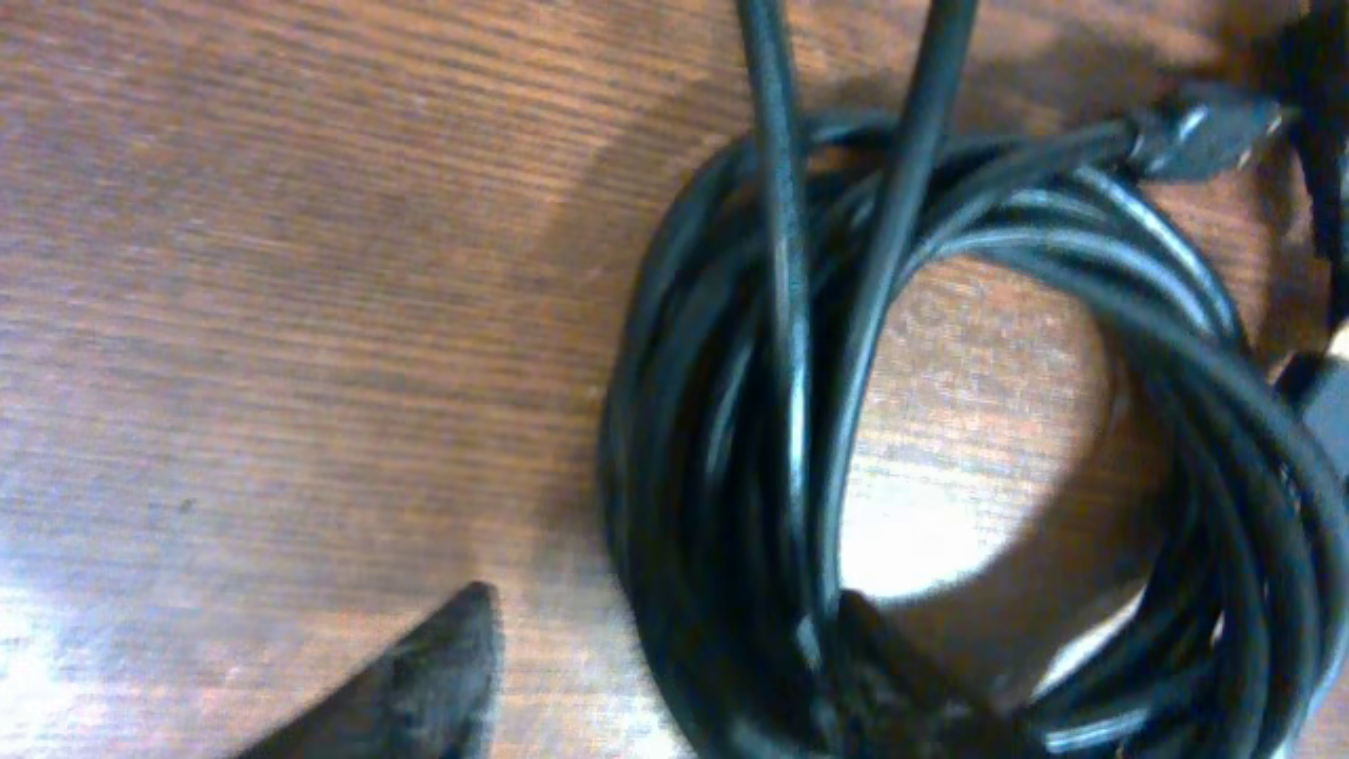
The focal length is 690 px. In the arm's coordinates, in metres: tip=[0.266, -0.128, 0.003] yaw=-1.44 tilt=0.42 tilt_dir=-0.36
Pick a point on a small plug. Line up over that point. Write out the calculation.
Small plug: pixel (1215, 123)
Spot straight below the gripper: (668, 620)
Error right in the picture ≈ 0.085 m
Error up in the picture ≈ 0.074 m
Picture right, in the arm's axes = (cos(yaw), sin(yaw)) = (cos(-1.44), sin(-1.44)) = (0.130, -0.991)
Picture up, in the arm's axes = (-sin(yaw), cos(yaw)) = (0.991, 0.130)
Move = error right × picture right + error up × picture up = 0.085 × (0.130, -0.991) + 0.074 × (0.991, 0.130) = (0.084, -0.075) m
New position = tip + move = (0.266, -0.128) + (0.084, -0.075) = (0.350, -0.203) m
Distance to move = √(0.084² + (-0.075)²) = 0.113 m
Lined up before the move (within 0.02 m)? 0.113 ≥ 0.02, so no
